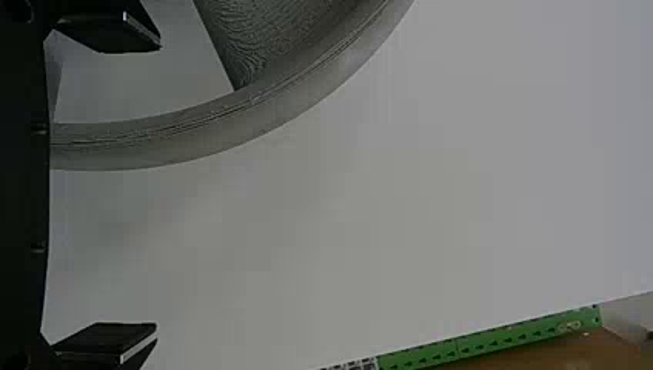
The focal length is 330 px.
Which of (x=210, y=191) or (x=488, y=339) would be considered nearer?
(x=210, y=191)

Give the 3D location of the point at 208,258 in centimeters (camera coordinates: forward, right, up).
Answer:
(21.8, -7.9, -4.6)

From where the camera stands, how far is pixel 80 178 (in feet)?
0.71

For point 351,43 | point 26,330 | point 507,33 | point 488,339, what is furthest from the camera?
point 488,339

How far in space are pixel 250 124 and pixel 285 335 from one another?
0.533 feet

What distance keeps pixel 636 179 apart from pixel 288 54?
234mm

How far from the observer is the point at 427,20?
0.685 feet

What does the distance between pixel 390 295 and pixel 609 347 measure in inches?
49.30

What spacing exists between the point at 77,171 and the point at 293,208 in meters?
0.14

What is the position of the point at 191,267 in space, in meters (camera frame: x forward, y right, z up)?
(0.219, -0.090, -0.052)

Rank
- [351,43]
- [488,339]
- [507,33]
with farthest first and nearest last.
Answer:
[488,339] > [507,33] > [351,43]

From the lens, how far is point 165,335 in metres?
0.22

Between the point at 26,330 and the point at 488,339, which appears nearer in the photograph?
the point at 26,330

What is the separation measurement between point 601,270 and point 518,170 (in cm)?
8.6

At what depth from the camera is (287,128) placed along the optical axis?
0.701ft

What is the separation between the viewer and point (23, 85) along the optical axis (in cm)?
7.3

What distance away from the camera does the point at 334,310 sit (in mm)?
218

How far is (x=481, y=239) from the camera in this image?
8.44 inches

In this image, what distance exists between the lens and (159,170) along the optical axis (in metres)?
0.22

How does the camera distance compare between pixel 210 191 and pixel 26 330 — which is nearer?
pixel 26 330

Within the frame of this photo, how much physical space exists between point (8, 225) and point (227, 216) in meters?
0.15

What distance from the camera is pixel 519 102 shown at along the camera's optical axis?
0.21m

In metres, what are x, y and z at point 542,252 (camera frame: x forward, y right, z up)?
(0.214, 0.140, -0.042)
